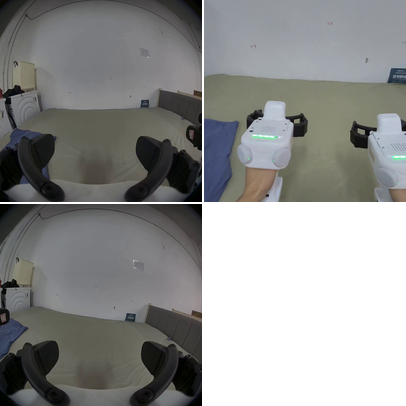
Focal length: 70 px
Can you see whether the surface at x=62, y=147 or the surface at x=137, y=115 is farther from the camera? Format: JSON -> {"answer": "surface at x=137, y=115"}
How far does the surface at x=117, y=76 lie from the point of view of this shot? Report lengths in meters. No need to be exact. Format: JSON -> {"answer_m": 1.09}
What's farther from the viewpoint: the surface at x=110, y=98 or the surface at x=123, y=115? Format: JSON -> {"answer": "surface at x=110, y=98"}
Distance of the surface at x=78, y=67 relative to the surface at x=123, y=115? Report lengths in meters. No need to be exact. Format: JSON -> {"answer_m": 0.93}
Give me the depth of the surface at x=78, y=67. Report lengths in meters. No need to be exact. Format: JSON -> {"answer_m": 1.03}
What's the camera depth reading for the surface at x=150, y=128? Report lengths in meters. No need to be exact. Format: JSON -> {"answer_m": 0.55}
